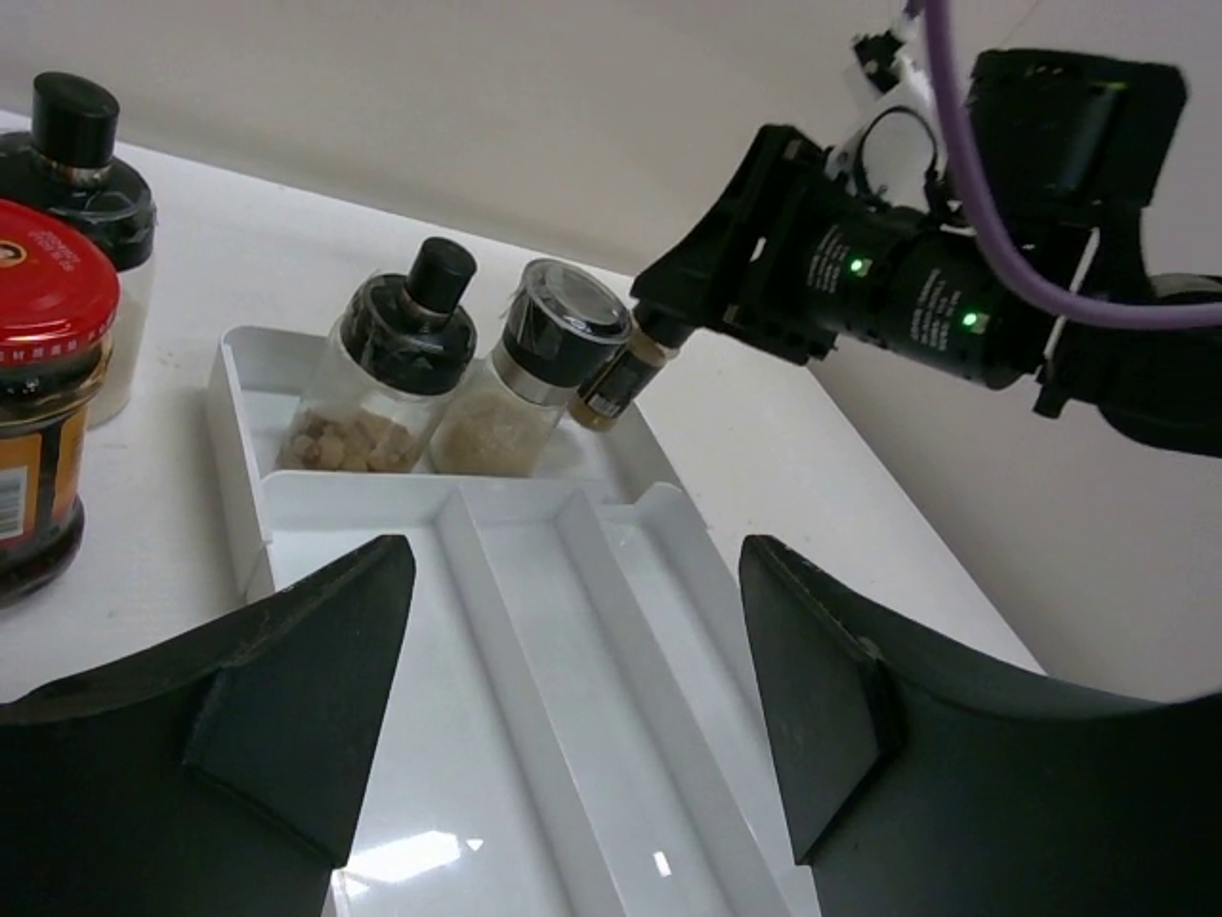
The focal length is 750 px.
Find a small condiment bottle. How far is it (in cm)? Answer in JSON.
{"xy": [401, 348], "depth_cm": 31.5}
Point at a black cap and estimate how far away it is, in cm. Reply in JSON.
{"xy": [73, 128], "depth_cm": 25.6}
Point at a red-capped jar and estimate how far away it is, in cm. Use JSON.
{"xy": [58, 281], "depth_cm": 20.9}
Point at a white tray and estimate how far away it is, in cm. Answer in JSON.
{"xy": [554, 784], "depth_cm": 31.4}
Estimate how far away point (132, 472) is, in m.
0.331
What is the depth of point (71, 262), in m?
0.216
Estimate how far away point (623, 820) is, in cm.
33.9
